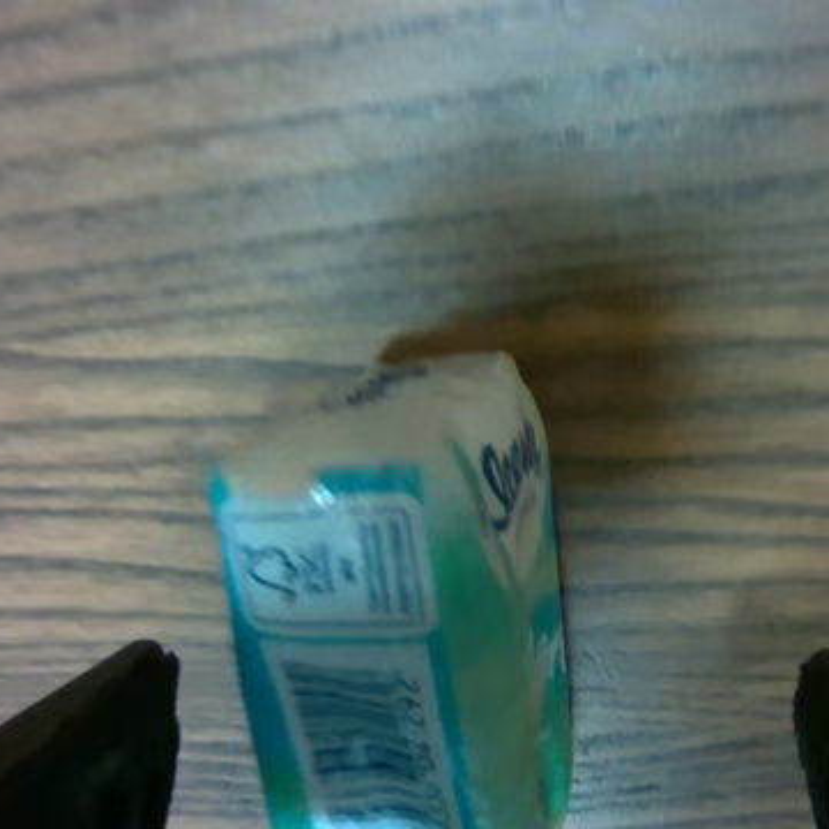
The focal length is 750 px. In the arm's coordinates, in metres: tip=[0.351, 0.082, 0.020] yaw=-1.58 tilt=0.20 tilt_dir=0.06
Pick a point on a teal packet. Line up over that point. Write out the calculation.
Teal packet: pixel (385, 521)
Where the gripper would land: (507, 685)
Gap right in the picture ≈ -0.010 m
Gap up in the picture ≈ 0.032 m
Picture right, in the arm's axes = (cos(yaw), sin(yaw)) = (cos(-1.58), sin(-1.58)) = (-0.009, -1.000)
Picture up, in the arm's axes = (-sin(yaw), cos(yaw)) = (1.000, -0.009)
Move = gap right × picture right + gap up × picture up = -0.010 × (-0.009, -1.000) + 0.032 × (1.000, -0.009) = (0.032, 0.010) m
Target = tip + move = (0.351, 0.082) + (0.032, 0.010) = (0.383, 0.092) m
Length of the move = √(0.032² + 0.010²) = 0.034 m
Lined up to begin with (within 0.02 m)? 0.034 ≥ 0.02, so no
